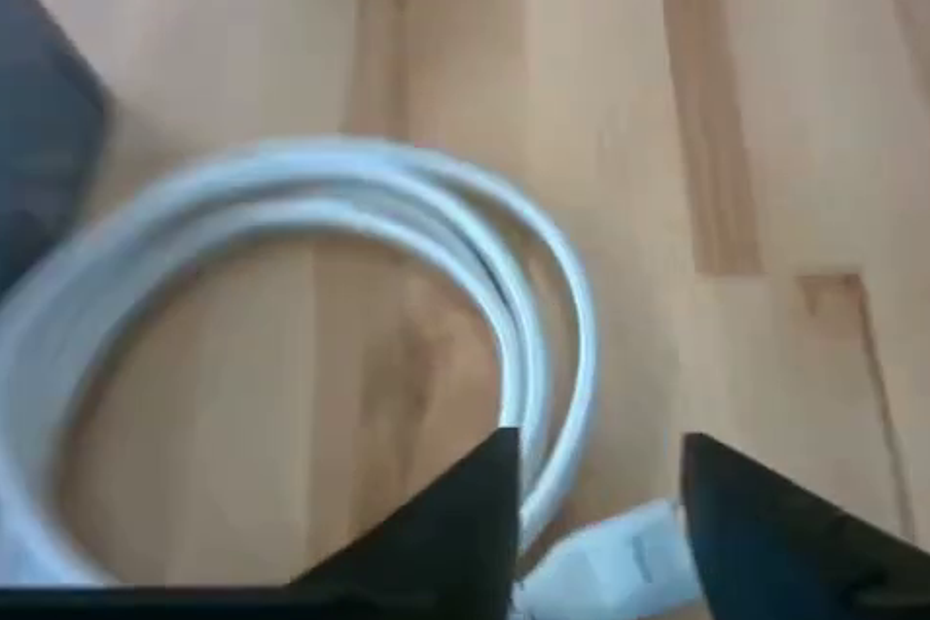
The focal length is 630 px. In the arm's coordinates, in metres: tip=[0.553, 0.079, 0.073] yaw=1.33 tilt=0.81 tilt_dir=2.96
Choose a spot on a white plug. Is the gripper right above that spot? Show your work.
White plug: at (613, 576)
Where the gripper would land: (600, 515)
Offset right in the picture: about 0.002 m
Offset up in the picture: about -0.015 m
Picture right, in the arm's axes = (cos(yaw), sin(yaw)) = (cos(1.33), sin(1.33)) = (0.238, 0.971)
Picture up, in the arm's axes = (-sin(yaw), cos(yaw)) = (-0.971, 0.238)
Move = offset right * picture right + offset up * picture up = 0.002 * (0.238, 0.971) + (-0.015) * (-0.971, 0.238) = (0.015, -0.002) m
Goal = tip + move = (0.553, 0.079) + (0.015, -0.002) = (0.568, 0.077) m
Length of the move = sqrt(0.015^2 + (-0.002)^2) = 0.015 m
Lined up (within 0.02 m)? 0.015 < 0.02, so yes
